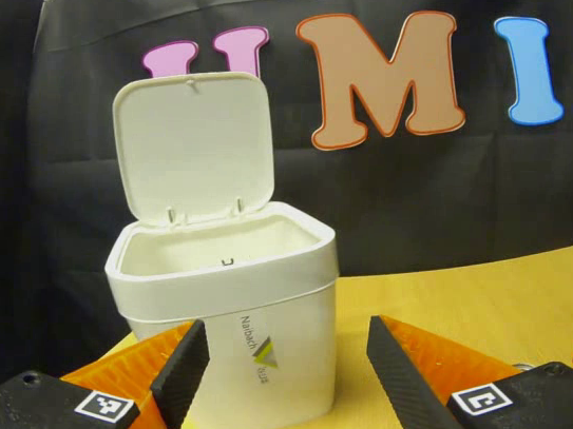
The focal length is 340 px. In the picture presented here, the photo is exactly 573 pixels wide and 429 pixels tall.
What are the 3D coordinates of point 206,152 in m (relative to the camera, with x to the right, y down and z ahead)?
(-0.099, -0.085, 0.394)

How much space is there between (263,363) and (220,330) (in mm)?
65

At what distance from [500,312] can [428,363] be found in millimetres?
546

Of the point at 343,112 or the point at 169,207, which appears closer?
the point at 169,207

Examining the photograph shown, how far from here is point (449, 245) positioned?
2.259ft

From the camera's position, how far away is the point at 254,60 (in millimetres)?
617

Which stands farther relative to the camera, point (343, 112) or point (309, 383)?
point (343, 112)

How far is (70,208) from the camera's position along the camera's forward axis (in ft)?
2.624

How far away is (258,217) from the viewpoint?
43.3 cm

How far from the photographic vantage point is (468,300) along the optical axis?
56.9 cm

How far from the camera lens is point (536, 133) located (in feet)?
1.799

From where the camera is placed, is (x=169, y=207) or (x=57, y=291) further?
(x=57, y=291)

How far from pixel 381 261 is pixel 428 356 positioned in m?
0.656

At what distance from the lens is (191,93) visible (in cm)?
35.9

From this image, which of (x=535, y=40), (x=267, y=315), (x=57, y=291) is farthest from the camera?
(x=57, y=291)

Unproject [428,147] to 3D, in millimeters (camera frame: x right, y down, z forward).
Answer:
(291, -147, 621)

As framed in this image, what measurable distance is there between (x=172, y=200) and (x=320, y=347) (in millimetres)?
258

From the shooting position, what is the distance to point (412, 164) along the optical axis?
0.642 meters

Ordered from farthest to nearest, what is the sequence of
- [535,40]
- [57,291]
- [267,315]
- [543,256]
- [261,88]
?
[57,291] → [543,256] → [535,40] → [261,88] → [267,315]

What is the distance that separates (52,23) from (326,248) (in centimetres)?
108.3

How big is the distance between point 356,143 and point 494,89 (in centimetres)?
33.2

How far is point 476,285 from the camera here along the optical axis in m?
0.617

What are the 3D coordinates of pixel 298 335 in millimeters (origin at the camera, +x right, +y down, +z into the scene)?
(10, 126, 286)
